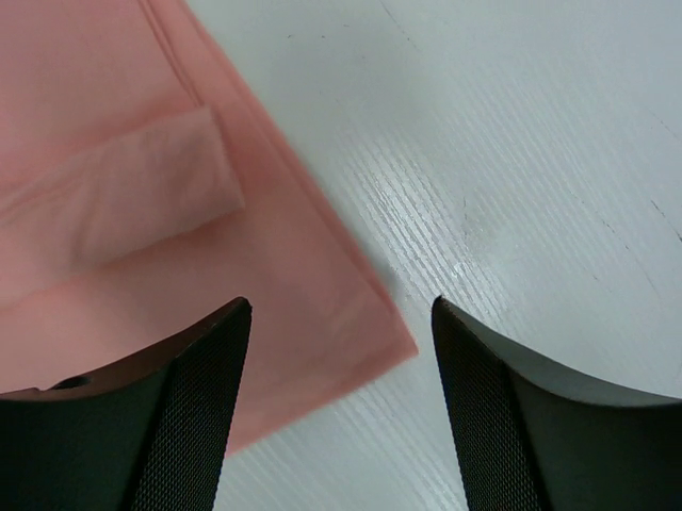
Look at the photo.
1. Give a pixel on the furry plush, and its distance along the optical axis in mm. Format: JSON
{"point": null, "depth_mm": null}
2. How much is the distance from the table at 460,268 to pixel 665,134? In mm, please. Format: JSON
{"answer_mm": 108}
